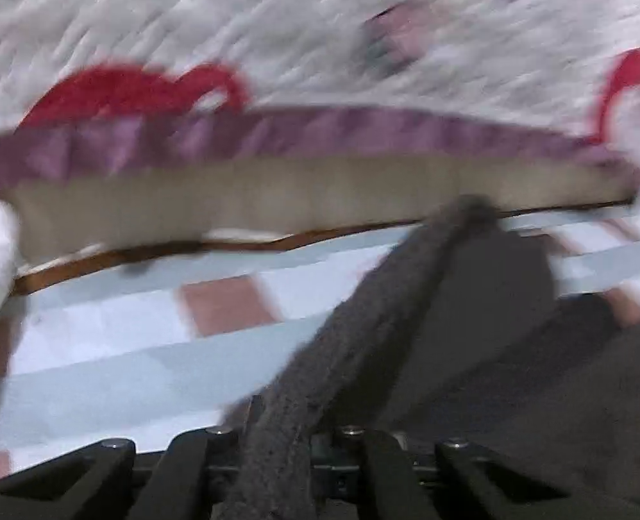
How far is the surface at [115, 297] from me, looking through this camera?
35.5 centimetres
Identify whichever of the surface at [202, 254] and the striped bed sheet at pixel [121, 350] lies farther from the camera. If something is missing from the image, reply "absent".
the surface at [202, 254]
